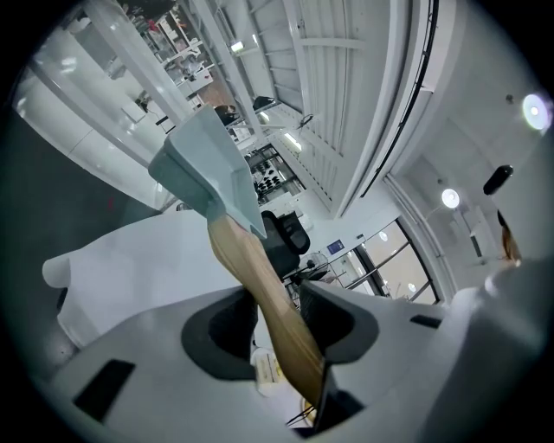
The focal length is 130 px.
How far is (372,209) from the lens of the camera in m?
3.65

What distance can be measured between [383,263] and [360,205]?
1981mm

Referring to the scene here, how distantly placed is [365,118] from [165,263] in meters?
1.99

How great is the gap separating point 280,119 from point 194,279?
420.1cm

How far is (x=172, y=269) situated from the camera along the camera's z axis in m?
0.23

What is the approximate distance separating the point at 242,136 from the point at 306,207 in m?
4.57

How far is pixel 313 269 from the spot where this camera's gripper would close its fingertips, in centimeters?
366.5

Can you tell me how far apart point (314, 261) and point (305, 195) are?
7.117ft

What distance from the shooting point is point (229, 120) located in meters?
1.15

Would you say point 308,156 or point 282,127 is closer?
point 282,127

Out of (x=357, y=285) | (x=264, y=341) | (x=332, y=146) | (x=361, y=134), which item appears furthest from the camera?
(x=357, y=285)

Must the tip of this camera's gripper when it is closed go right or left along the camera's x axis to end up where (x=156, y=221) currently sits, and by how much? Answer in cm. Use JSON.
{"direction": "left", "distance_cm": 30.1}

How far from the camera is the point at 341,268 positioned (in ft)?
11.58

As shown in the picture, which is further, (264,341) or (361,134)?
(361,134)

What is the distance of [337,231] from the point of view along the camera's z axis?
370.2 centimetres

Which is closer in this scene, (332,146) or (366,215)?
(332,146)

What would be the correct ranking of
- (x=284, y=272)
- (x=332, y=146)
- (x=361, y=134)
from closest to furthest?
1. (x=284, y=272)
2. (x=361, y=134)
3. (x=332, y=146)

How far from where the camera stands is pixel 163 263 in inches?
8.49

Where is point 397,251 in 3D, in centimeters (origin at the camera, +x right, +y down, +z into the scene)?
(384.2, 101.2, 329.4)

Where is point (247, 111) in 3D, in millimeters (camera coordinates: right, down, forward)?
(-205, -716, 702)

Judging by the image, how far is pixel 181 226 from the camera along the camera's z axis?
0.33 metres

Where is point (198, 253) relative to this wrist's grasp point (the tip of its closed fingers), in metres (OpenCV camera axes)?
(-0.242, 0.044, 0.234)

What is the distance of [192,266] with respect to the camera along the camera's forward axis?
294 mm

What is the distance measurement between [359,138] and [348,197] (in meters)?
1.56

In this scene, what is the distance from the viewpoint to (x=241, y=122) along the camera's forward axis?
1180 millimetres

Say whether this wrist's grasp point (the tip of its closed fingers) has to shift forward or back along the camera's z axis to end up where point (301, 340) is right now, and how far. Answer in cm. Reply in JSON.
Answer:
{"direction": "back", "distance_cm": 5.1}

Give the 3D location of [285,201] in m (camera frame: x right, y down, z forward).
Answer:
(0.209, -0.575, 3.942)
